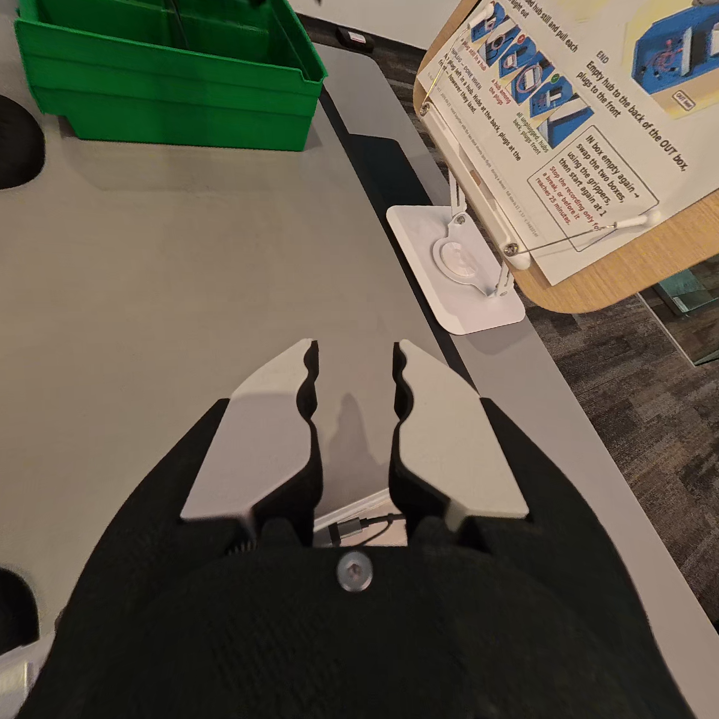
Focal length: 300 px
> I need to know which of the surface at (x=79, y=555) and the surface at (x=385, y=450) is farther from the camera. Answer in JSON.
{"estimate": "surface at (x=385, y=450)"}
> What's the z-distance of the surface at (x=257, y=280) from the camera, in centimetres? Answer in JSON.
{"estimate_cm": 33.6}
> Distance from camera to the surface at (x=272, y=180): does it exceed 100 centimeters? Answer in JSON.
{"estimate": false}
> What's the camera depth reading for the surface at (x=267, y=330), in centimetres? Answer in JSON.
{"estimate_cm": 31.4}
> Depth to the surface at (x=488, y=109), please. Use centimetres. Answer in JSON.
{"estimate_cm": 29.0}
